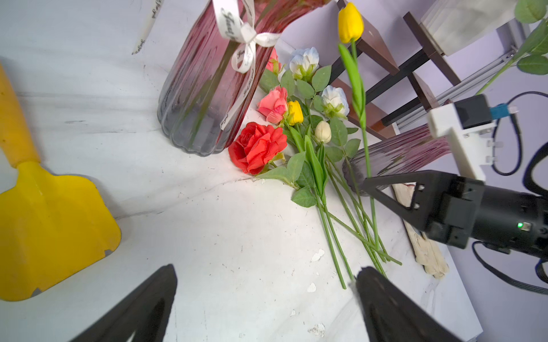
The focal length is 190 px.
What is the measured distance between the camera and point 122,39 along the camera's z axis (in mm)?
272

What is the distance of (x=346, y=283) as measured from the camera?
1.053ft

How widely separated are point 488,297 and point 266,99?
80.6 centimetres

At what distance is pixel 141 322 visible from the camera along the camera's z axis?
0.07 meters

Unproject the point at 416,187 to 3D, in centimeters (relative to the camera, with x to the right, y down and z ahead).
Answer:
(17.6, 2.2, 23.0)

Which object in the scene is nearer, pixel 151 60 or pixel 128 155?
pixel 128 155

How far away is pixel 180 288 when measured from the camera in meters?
0.20

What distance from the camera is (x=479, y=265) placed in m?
0.57

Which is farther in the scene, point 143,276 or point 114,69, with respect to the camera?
point 114,69

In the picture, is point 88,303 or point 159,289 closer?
point 159,289

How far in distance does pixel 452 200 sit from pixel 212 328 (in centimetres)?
27.0

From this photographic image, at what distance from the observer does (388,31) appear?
0.53 metres

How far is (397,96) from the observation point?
72.4 centimetres

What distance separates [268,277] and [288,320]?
0.05m

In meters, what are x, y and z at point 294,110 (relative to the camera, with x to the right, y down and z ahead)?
(0.048, -0.106, 0.373)

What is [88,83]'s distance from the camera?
22.5 centimetres

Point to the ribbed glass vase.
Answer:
(196, 97)

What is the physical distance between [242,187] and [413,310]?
0.769 ft
